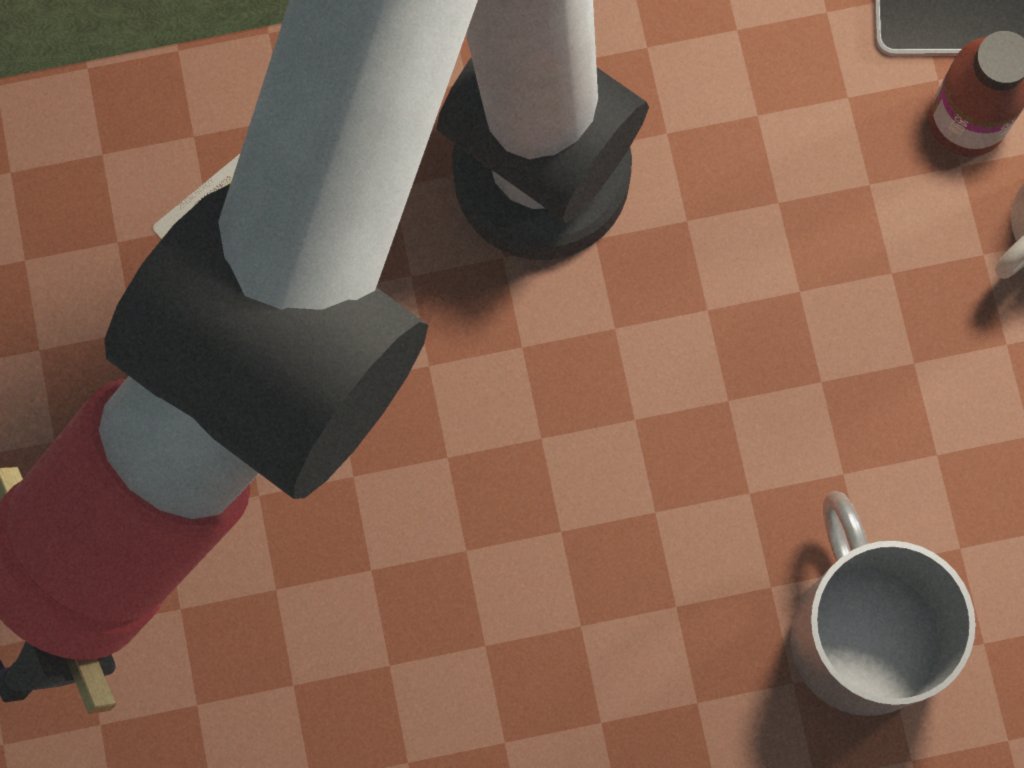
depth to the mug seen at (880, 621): 123 centimetres.
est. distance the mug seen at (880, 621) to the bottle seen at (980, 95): 30 centimetres.
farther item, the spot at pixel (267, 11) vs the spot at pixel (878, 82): The spot at pixel (267, 11).
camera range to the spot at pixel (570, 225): 125 centimetres.
